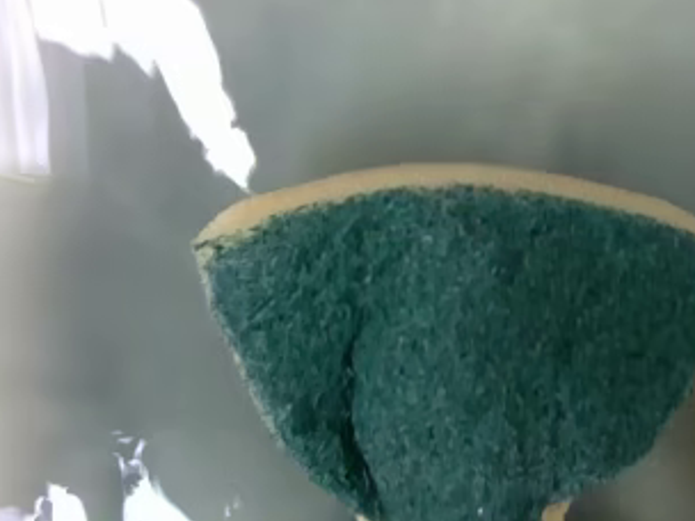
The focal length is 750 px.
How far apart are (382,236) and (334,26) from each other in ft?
0.143

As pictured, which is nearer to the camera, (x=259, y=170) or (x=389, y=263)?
(x=389, y=263)

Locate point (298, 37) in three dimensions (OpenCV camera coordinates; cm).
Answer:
(-0.6, -3.2, 11.0)

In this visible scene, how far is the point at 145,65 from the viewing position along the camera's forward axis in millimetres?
114

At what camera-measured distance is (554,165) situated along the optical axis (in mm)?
104

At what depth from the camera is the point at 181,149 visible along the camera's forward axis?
114 millimetres

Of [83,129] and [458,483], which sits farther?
[83,129]

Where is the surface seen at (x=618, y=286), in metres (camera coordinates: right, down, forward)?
(0.028, 0.003, 0.073)

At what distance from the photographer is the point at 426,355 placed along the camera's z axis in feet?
0.253

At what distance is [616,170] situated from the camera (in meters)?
0.103

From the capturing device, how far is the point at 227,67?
0.368 feet

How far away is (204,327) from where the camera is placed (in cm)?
11.6

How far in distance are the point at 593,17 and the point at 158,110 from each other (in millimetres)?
64

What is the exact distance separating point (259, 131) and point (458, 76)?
0.030 meters

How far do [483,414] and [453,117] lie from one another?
4.8 centimetres

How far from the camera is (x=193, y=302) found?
11.6 centimetres

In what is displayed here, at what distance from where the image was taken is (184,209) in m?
0.115

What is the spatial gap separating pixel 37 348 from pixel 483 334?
75mm

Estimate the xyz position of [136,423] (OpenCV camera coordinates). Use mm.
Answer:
(-32, 25, 119)

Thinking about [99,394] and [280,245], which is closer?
[280,245]
